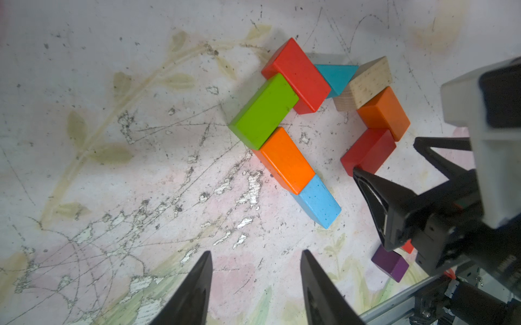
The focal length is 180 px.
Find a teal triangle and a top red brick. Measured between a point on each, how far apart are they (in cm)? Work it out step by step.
Teal triangle: pixel (337, 75), depth ≈ 17.9 cm
Top red brick: pixel (290, 62), depth ≈ 16.0 cm
Offset in the image plane ≈ 5.0 cm
Depth offset = 17.9 - 16.0 = 1.9 cm
Distance = √(offset in the image plane² + depth offset²) = √(5.0² + 1.9²) = 5.3 cm
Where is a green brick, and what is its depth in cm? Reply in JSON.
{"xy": [264, 111], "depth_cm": 15.7}
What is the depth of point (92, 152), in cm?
14.3
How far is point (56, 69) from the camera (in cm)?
13.0
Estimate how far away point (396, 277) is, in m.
0.26
